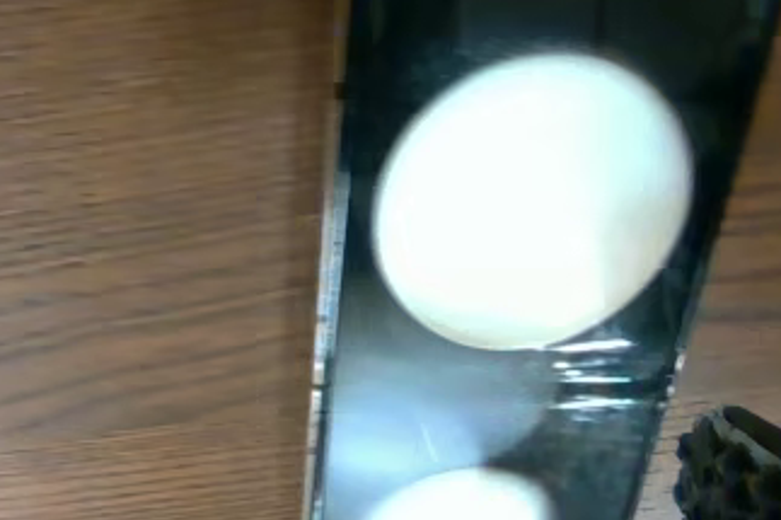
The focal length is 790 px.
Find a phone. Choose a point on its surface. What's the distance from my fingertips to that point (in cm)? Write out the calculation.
Where the fingertips would meet: pixel (328, 442), depth ~ 9.5 cm
Phone: pixel (557, 42), depth ~ 12.9 cm
Forward = object depth - fingertip depth = 12.9 - 9.5 = 3.4 cm
Right of the fingertips ~ 3.7 cm
Down from the fingertips ~ -5.4 cm
Total distance = sqrt(forward**2 + right**2 + down**2) = sqrt(3.4**2 + 3.7**2 + (-5.4)**2) = 7.4 cm
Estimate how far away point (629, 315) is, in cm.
15.5
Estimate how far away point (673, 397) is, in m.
0.17
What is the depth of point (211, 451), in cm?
15.8
